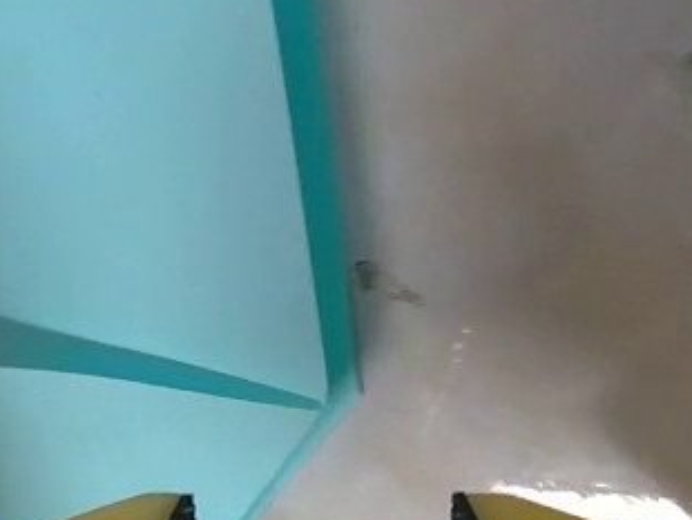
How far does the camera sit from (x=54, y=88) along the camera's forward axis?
0.505ft

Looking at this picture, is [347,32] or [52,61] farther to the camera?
[52,61]

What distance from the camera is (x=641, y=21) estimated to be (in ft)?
0.30

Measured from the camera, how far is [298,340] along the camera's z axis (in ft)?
0.43

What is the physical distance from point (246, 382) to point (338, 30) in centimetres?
5.8

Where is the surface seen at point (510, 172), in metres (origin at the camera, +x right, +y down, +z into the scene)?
(0.020, -0.011, 0.106)

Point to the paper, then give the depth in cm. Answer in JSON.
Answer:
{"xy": [97, 83], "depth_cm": 14.7}

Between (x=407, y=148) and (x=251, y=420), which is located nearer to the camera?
(x=407, y=148)

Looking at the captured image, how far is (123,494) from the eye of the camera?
168mm

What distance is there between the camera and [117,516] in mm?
84

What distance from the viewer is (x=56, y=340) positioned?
17.3 cm

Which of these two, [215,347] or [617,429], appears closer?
[617,429]

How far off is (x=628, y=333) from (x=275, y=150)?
0.06 meters

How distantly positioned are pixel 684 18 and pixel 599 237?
26 mm

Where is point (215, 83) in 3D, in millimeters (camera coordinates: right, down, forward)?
(-20, -27, 131)

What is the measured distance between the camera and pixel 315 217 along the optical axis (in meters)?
0.12

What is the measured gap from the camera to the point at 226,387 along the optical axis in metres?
0.14
